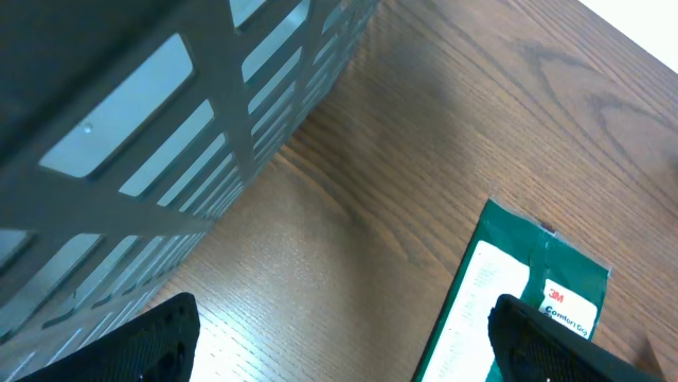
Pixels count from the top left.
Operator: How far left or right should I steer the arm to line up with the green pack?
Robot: 16.1 centimetres to the right.
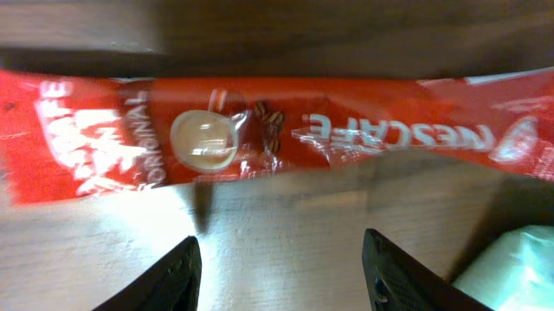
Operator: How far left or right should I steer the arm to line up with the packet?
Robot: 4.2 centimetres to the left.
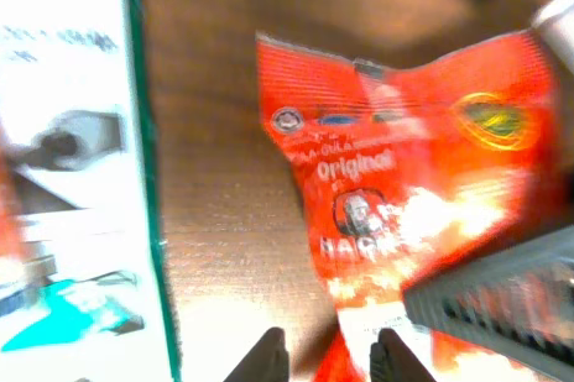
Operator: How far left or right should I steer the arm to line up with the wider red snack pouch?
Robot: 3.5 centimetres to the right.
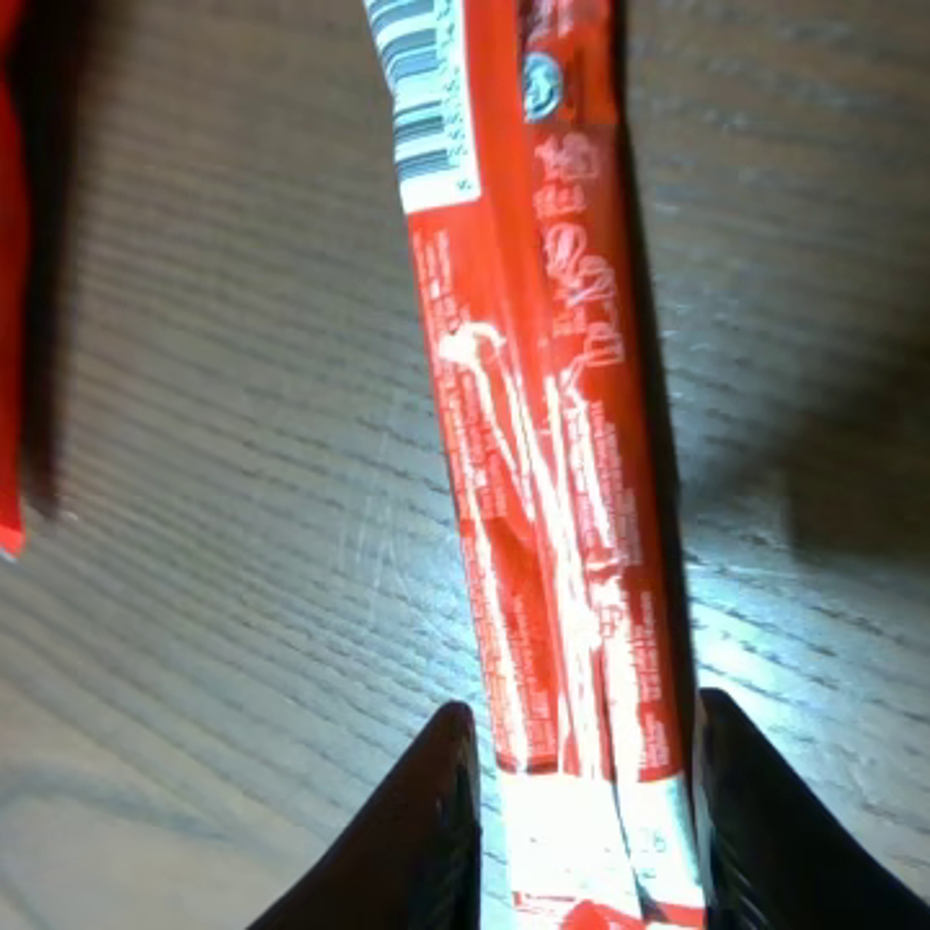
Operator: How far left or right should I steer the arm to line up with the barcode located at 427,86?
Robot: 1.7 centimetres to the left.
